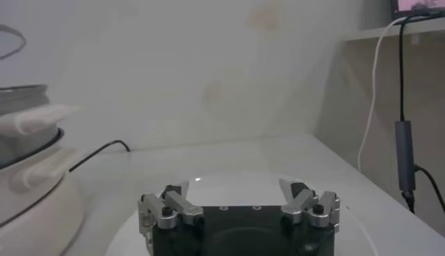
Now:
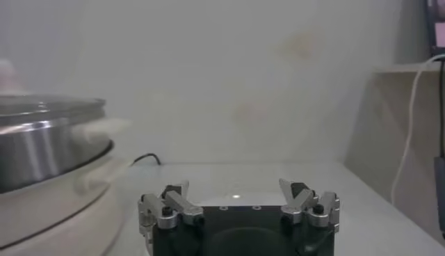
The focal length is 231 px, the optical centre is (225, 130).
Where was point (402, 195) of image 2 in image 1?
[368, 159]
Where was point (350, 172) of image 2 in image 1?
[320, 142]
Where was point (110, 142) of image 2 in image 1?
[58, 131]
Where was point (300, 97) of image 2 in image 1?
[268, 70]
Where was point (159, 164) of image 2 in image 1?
[128, 151]
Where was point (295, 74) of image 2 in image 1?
[261, 46]
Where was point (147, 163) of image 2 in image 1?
[115, 150]
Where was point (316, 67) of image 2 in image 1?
[281, 38]
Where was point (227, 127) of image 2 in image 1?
[195, 106]
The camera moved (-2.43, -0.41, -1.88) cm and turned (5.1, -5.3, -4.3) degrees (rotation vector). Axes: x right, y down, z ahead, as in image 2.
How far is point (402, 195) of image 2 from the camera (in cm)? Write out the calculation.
In image 1: (368, 159)
Lens distortion: small
With the camera's turn undone = (368, 159) rotated by (-5.1, 5.3, 4.3) degrees = (399, 195)
Parallax in x = 399 − 402 = -3 px, too small to triangulate
Depth by eye ≈ 65.8 cm
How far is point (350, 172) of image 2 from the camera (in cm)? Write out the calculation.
In image 1: (320, 142)
Lens distortion: small
With the camera's turn undone = (320, 142) rotated by (-5.1, 5.3, 4.3) degrees = (345, 172)
Parallax in x = 345 − 350 = -5 px, too small to triangulate
Depth by eye ≈ 56.3 cm
